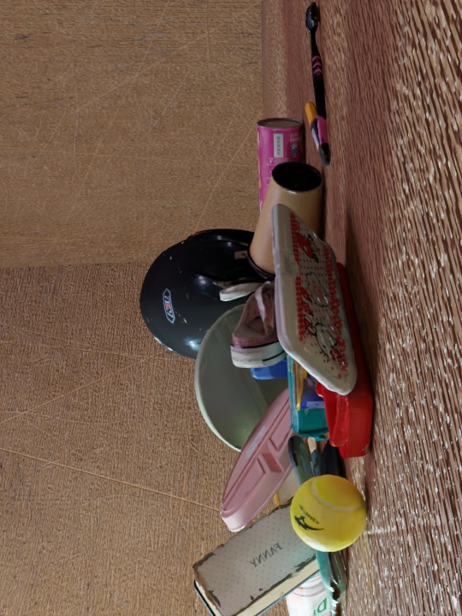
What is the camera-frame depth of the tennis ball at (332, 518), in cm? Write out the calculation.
Edges: (328, 474), (328, 552)
True size across the line of sight ≈ 6.7 cm
Size in the image = 552 − 474 = 78 px
Focal length ≈ 790 px
Distance = focal length × true size ÷ size in the image = 790 × 6.7 ÷ 78 = 67.9 cm
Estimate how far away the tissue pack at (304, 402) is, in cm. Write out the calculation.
Edges: (293, 357), (300, 436)
True size across the line of sight ≈ 9.1 cm
Size in the image = √((300 − 293)² + (436 − 357)²) = 79 px
Distance = focal length × true size ÷ size in the image = 790 × 9.1 ÷ 79 = 91.0 cm
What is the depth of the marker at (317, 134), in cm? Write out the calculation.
Edges: (309, 102), (329, 165)
True size across the line of sight ≈ 7.3 cm
Size in the image = √((329 − 309)² + (165 − 102)²) = 66 px
Distance = focal length × true size ÷ size in the image = 790 × 7.3 ÷ 66 = 87.4 cm
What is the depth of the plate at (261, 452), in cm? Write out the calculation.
Edges: (289, 405), (221, 519)
True size across the line of sight ≈ 17.8 cm
Size in the image = √((289 − 221)² + (519 − 405)²) = 133 px
Distance = focal length × true size ÷ size in the image = 790 × 17.8 ÷ 133 = 105.7 cm
